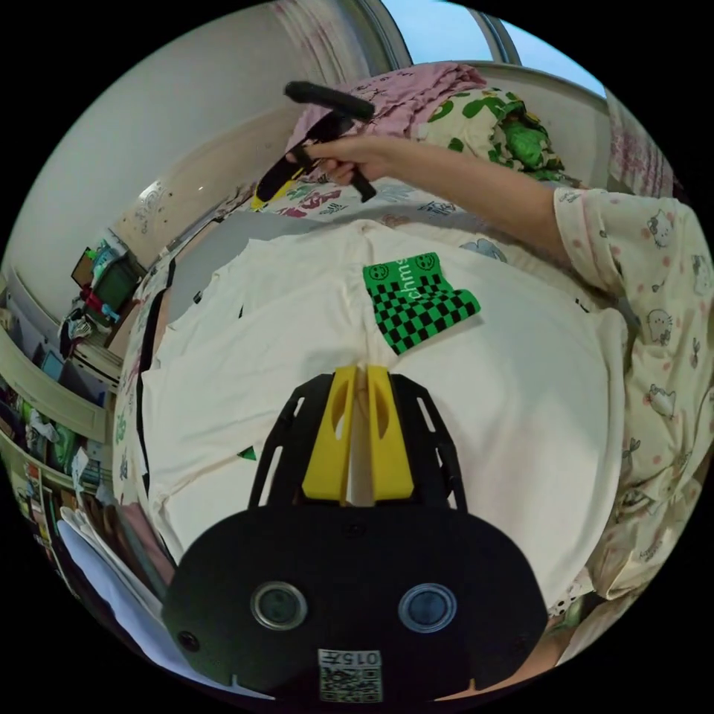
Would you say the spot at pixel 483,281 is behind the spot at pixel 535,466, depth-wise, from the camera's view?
yes
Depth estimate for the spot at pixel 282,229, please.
0.689 m
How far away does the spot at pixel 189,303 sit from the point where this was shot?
0.638 m
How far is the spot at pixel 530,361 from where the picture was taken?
0.230 m
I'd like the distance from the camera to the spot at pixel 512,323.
0.261 m
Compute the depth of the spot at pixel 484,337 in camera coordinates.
0.260 m
